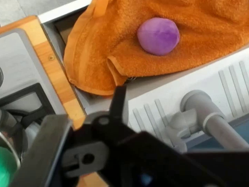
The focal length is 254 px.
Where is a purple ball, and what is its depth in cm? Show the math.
Pixel: (159, 36)
Opposite edges: (140, 45), (177, 27)
Size in pixels = √((177 − 140)² + (45 − 27)²) = 41 px
Real size ≈ 6.4 cm
Distance = focal length × real size ÷ size in pixels = 254 × 6.4 ÷ 41 = 39.6 cm
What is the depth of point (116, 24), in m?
0.381
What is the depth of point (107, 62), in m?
0.398
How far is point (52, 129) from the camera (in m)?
0.103
